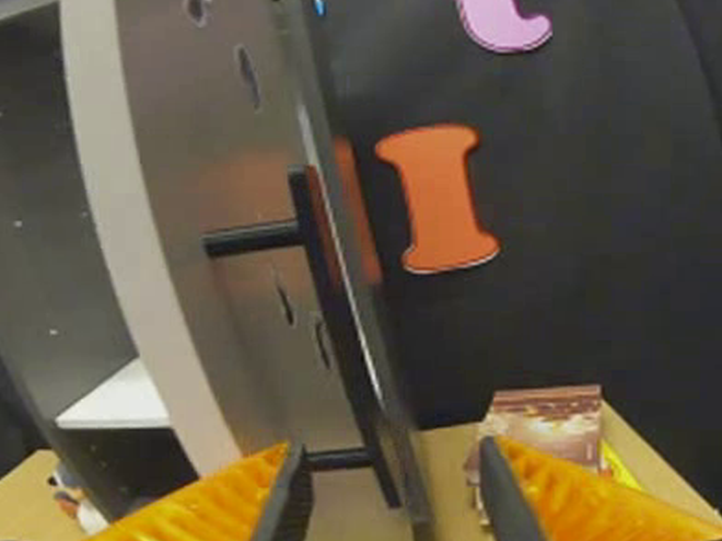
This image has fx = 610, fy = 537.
| depth diff point (721,131) - point (100,35) | 34.8 inches |
| nearer to lens (the small packet at pixel (547,420) / point (610,394)) | the small packet at pixel (547,420) |
| point (704,23) distance to camera | 38.0 inches |
| point (374,214) z distance from camera | 43.3 inches |
| lens-to-point (581,400) distance | 34.9 inches |
| point (479,315) z-depth | 44.1 inches |
| range the small packet at pixel (547,420) to point (374,214) | 20.9 inches |
